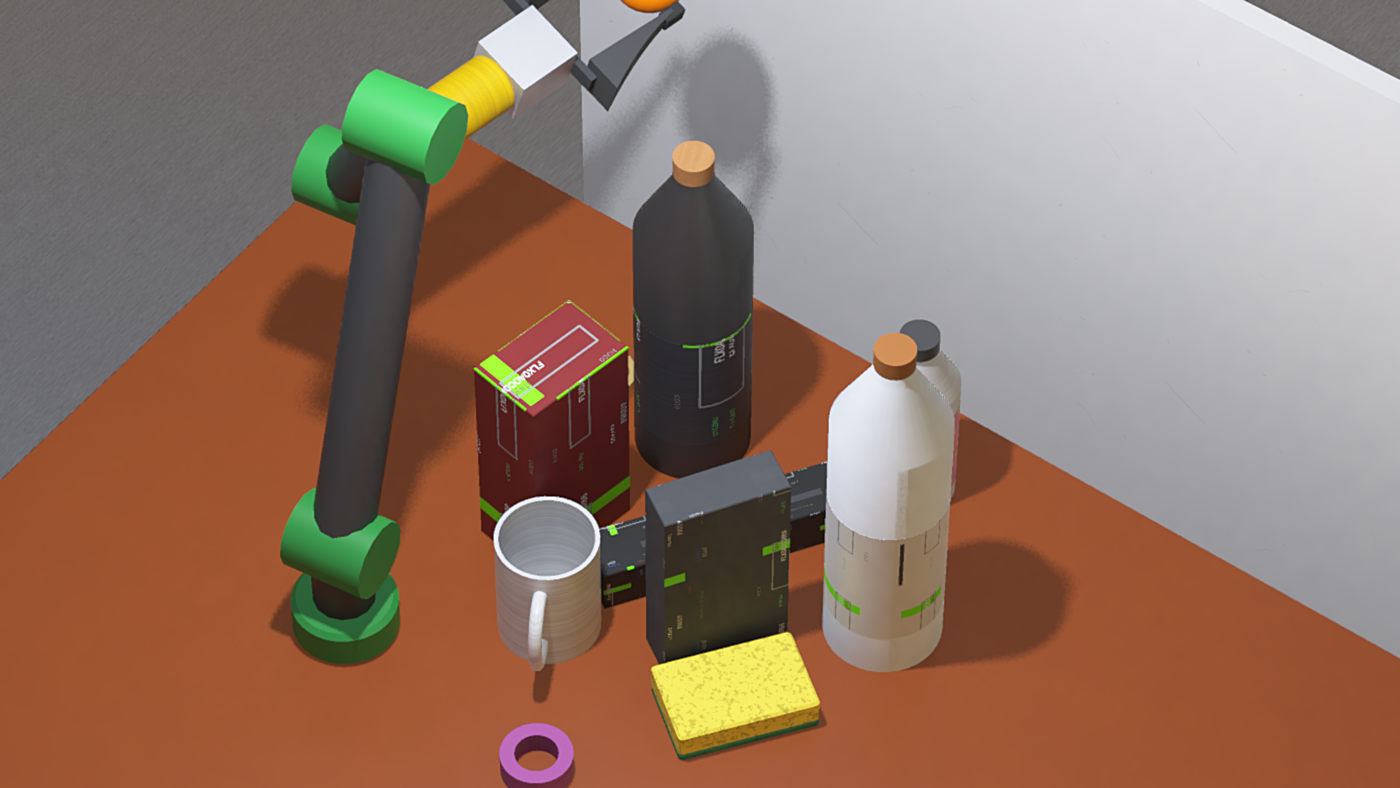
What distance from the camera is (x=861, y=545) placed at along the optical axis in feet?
12.579

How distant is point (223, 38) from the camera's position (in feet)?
17.184

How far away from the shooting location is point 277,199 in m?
5.104

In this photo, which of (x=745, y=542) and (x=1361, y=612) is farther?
(x=1361, y=612)

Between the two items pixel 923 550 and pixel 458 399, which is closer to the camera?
pixel 923 550

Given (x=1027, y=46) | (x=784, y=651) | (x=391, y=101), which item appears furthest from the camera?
(x=1027, y=46)

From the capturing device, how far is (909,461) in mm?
3761

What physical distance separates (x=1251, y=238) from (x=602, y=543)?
577 millimetres

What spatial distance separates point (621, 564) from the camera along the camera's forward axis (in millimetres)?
3953

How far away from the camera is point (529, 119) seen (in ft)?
16.964

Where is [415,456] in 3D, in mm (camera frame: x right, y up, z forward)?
(-214, -47, 4069)

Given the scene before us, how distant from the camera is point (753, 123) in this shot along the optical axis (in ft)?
14.657

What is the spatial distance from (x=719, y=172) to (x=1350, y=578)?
24.99 inches

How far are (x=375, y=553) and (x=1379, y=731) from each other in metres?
0.734

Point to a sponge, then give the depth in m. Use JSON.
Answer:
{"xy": [735, 696], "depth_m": 3.892}

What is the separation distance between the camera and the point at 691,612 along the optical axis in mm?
3891

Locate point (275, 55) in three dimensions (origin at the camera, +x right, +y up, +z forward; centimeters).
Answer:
(-40.9, 32.6, 522.3)

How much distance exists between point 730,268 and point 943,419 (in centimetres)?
21.4
